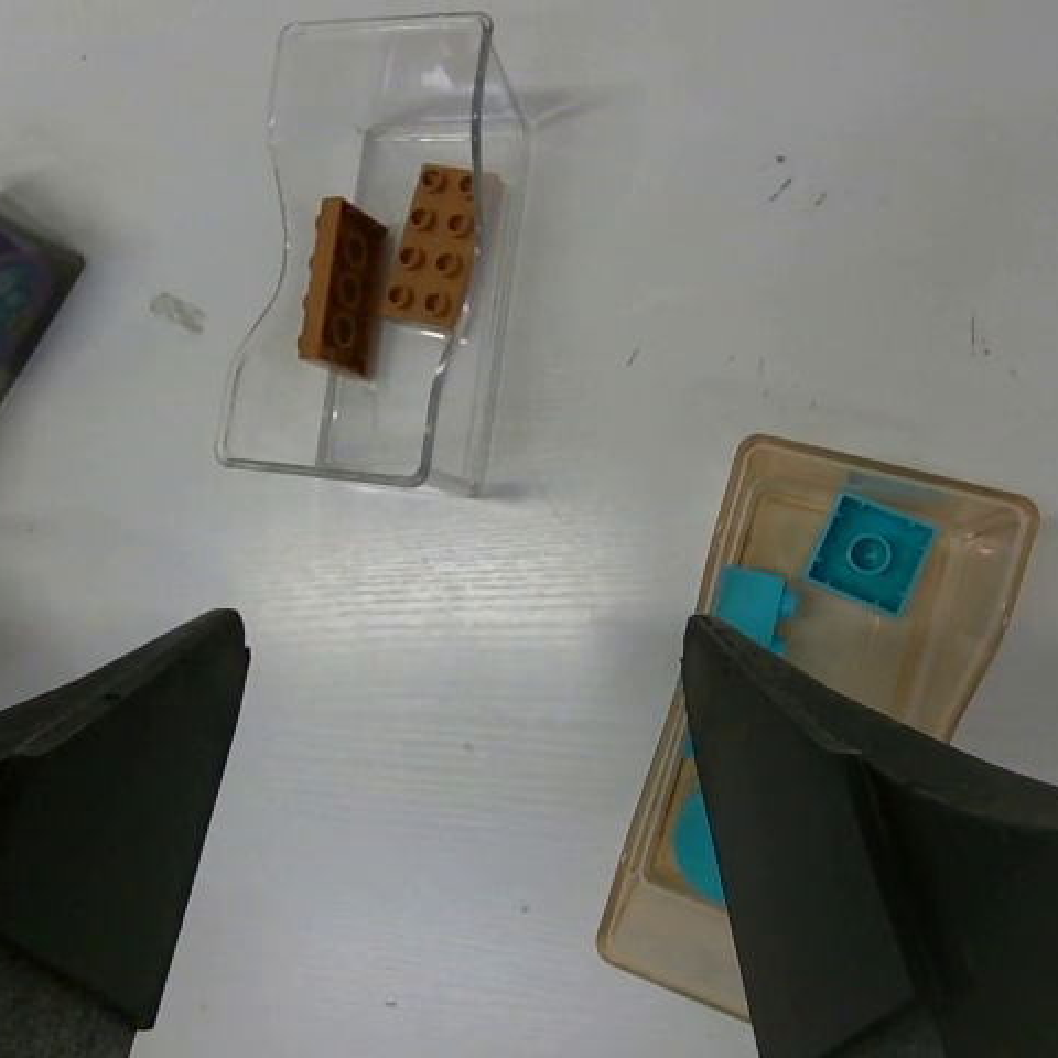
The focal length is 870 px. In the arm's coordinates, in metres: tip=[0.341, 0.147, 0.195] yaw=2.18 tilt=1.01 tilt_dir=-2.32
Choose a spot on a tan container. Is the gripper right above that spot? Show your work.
Tan container: at (992, 574)
Spot straight below the gripper: (632, 625)
Gap right in the picture ≈ 0.112 m
Gap up in the picture ≈ 0.016 m
Picture right, in the arm's axes = (cos(yaw), sin(yaw)) = (cos(2.18), sin(2.18)) = (-0.572, 0.820)
Picture up, in the arm's axes = (-sin(yaw), cos(yaw)) = (-0.820, -0.572)
Move = gap right × picture right + gap up × picture up = 0.112 × (-0.572, 0.820) + 0.016 × (-0.820, -0.572) = (-0.077, 0.083) m
Target = tip + move = (0.341, 0.147) + (-0.077, 0.083) = (0.264, 0.230) m
Distance to move = √((-0.077)² + 0.083²) = 0.113 m
Lined up (within 0.02 m)? 0.113 ≥ 0.02, so no
